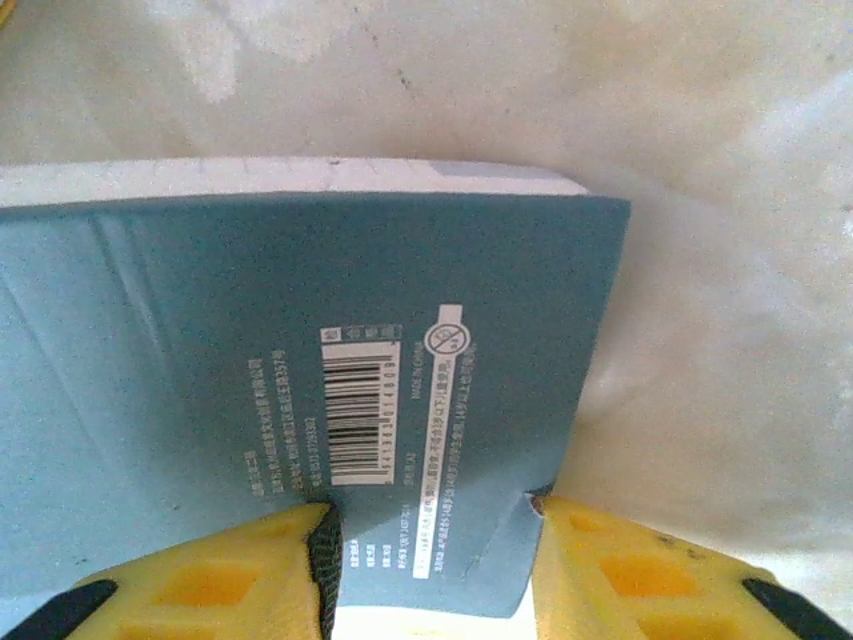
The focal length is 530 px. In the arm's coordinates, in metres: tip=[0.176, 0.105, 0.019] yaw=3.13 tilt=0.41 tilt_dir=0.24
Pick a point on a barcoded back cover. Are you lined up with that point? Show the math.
Barcoded back cover: pixel (335, 322)
Spot straight below the gripper: (430, 523)
Error right in the image ≈ -0.011 m
Error up in the image ≈ 0.044 m
Image right, in the arm's axes = (cos(yaw), sin(yaw)) = (cos(3.13), sin(3.13)) = (-1.000, 0.012)
Image up, in the arm's axes = (-sin(yaw), cos(yaw)) = (-0.012, -1.000)
Move = error right × image right + error up × image up = -0.011 × (-1.000, 0.012) + 0.044 × (-0.012, -1.000) = (0.010, -0.044) m
Goal = tip + move = (0.176, 0.105) + (0.010, -0.044) = (0.186, 0.061) m
Distance to move = √(0.010² + (-0.044)²) = 0.045 m
Lined up (within 0.02 m)? 0.045 ≥ 0.02, so no
